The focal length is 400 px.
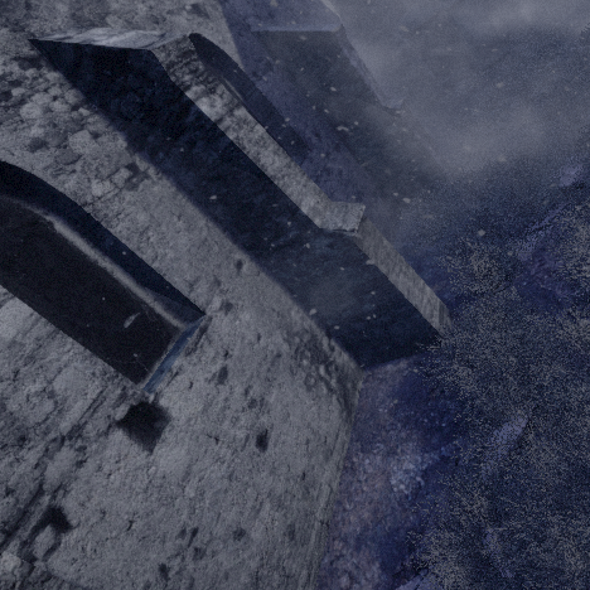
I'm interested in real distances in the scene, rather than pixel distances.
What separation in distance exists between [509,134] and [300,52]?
15.6 feet

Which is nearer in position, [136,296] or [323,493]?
[136,296]

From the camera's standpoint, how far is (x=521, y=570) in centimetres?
327

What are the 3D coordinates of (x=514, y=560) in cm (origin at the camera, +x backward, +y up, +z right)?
(-320, -194, 164)

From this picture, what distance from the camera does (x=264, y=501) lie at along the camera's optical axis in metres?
4.50

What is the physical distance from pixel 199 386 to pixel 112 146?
9.36 ft

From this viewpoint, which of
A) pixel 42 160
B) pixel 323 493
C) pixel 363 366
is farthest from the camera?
pixel 363 366

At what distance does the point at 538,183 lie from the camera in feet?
20.1

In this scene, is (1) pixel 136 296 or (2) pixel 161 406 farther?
(1) pixel 136 296

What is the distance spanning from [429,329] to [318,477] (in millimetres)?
2305

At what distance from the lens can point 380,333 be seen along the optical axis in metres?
5.78

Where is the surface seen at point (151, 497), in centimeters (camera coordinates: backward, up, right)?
(-374, -173, -124)

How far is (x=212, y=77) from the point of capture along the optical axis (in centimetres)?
442

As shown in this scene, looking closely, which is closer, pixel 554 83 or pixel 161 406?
pixel 161 406

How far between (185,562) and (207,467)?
2.46 ft

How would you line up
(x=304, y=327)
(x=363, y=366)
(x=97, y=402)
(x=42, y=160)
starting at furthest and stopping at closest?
(x=363, y=366), (x=304, y=327), (x=42, y=160), (x=97, y=402)

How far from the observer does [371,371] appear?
630cm

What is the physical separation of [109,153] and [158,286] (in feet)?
5.25

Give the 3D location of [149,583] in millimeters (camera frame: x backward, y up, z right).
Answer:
(-3547, -2297, -1172)

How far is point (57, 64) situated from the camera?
424 centimetres

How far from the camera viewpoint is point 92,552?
3332mm

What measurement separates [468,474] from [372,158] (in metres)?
6.35

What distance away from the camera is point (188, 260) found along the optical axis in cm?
473
